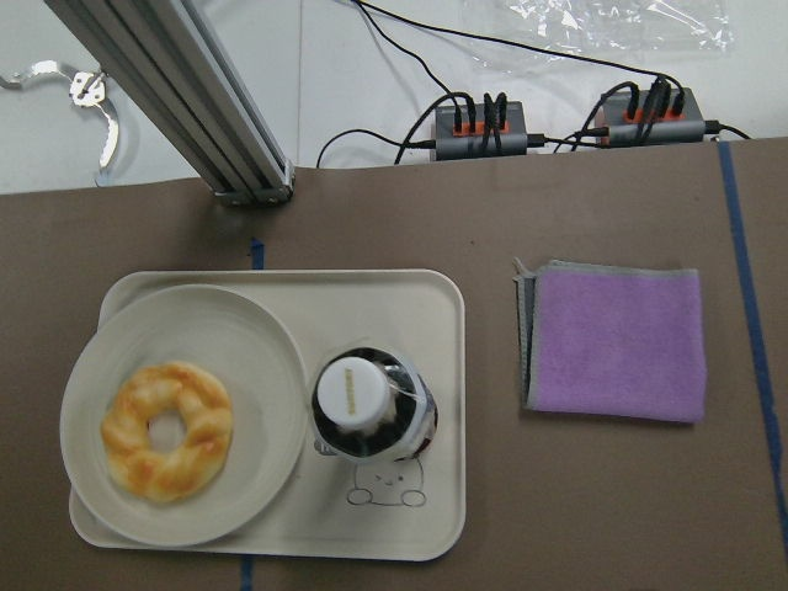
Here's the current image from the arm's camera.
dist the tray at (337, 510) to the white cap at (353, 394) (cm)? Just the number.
22.2
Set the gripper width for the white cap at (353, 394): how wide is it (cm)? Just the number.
3.1
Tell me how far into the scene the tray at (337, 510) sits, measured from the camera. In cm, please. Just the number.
43.3
